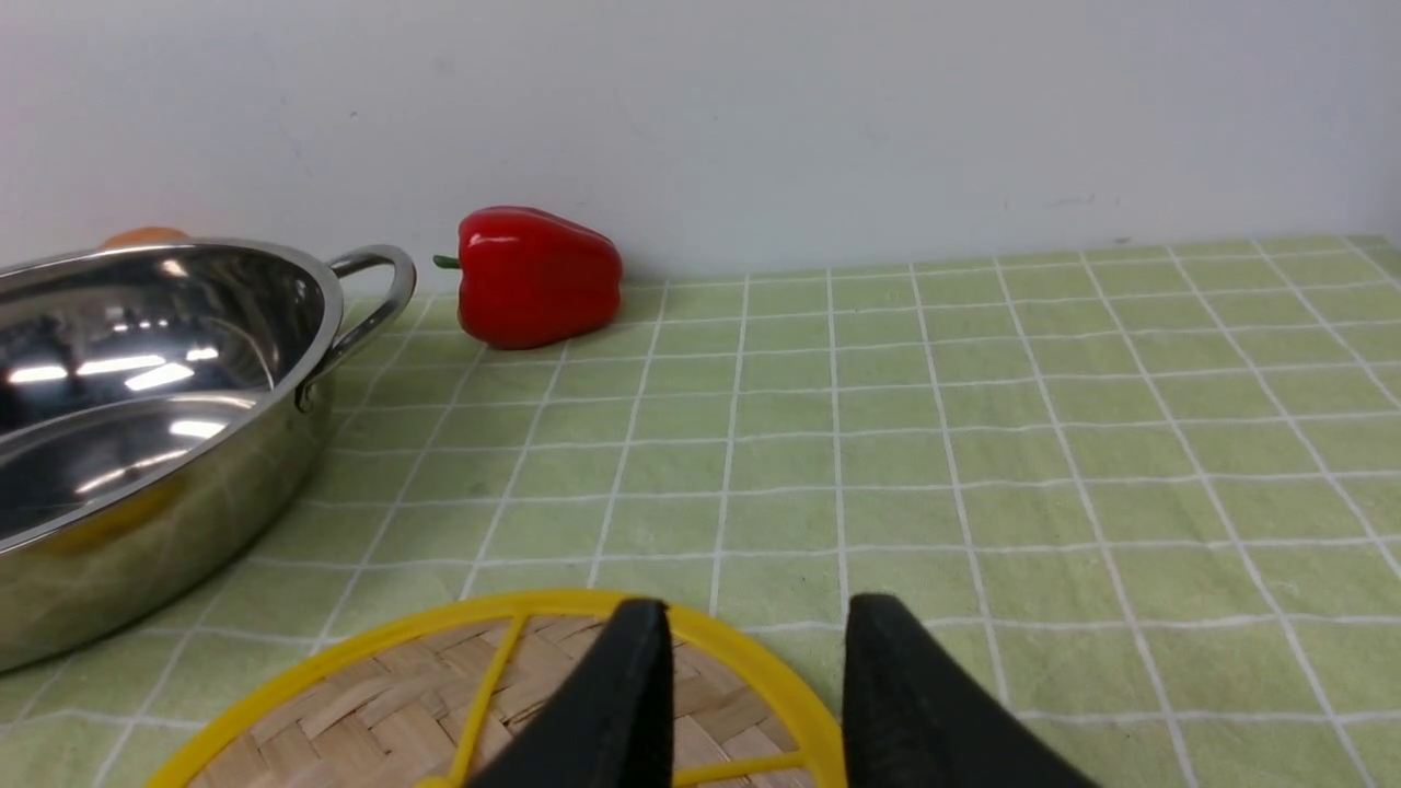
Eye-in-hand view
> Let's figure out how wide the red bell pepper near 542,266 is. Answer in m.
0.085 metres
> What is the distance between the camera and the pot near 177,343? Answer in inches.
18.8 inches
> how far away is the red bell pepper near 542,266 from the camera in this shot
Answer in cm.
48.8 centimetres
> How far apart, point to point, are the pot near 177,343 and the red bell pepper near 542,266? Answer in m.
0.177 metres
